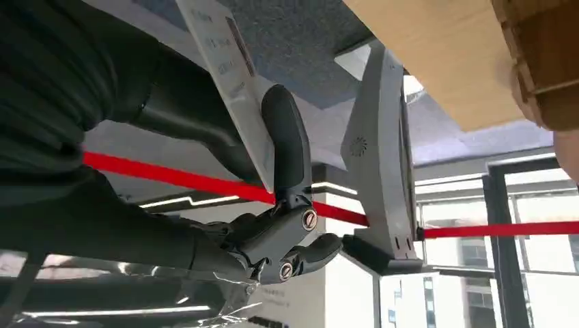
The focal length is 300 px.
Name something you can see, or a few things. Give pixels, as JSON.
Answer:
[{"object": "white printed card", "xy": [228, 82]}]

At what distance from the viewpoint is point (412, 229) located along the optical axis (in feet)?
4.78

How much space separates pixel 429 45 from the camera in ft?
1.03

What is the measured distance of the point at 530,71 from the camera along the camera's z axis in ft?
0.57

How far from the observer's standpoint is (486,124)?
1.654ft

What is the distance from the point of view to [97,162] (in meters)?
0.58

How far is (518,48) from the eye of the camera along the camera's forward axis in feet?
0.57
